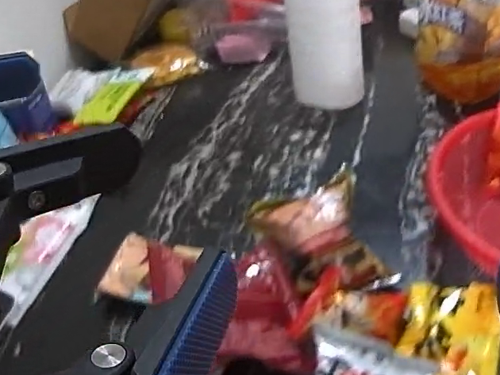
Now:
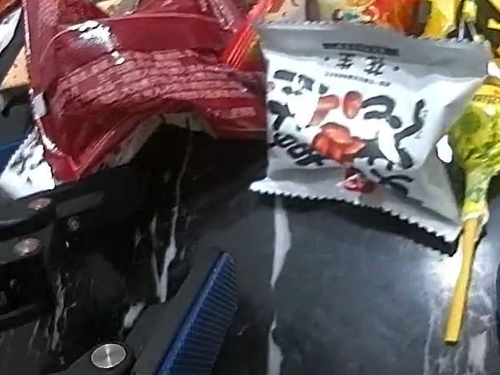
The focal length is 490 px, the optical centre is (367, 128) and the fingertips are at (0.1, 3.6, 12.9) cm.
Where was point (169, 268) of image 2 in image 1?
out of view
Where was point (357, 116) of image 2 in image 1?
out of view
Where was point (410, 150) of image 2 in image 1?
out of view
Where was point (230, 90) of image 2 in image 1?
[291, 352]
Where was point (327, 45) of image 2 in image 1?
[354, 344]
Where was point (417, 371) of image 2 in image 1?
out of view
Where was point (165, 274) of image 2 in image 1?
out of view
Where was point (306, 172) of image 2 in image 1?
out of view
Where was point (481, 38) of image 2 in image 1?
[438, 348]
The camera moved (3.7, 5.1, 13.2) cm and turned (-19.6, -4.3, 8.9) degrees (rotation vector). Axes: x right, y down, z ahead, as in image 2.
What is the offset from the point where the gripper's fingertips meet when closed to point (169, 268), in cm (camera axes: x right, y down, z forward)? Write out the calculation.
Match in image 1: out of view, so can't triangulate
Depth by eye ≈ 15.7 cm
Right of the camera ≈ -6.9 cm
Down from the camera ≈ 4.9 cm
Offset = (right, down, depth) − fingertips = (-6.9, 4.9, 15.7) − (0.1, 3.6, 12.9) = (-7.0, 1.3, 2.8) cm
Is that point where the fingertips would close? no
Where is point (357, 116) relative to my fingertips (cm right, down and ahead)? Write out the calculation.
Match in image 1: out of view, so can't triangulate
Depth by eye ≈ 13.9 cm
Right of the camera = (x − centre x) × depth / focal length = (357 − 367) × 13.9 / 490 = -0.3 cm
Down from the camera = (y − centre y) × depth / focal length = (116 − 128) × 13.9 / 490 = -0.3 cm
Offset = (right, down, depth) − fingertips = (-0.3, -0.3, 13.9) − (0.1, 3.6, 12.9) = (-0.4, -3.9, 1.0) cm
Is that point where the fingertips would close? no
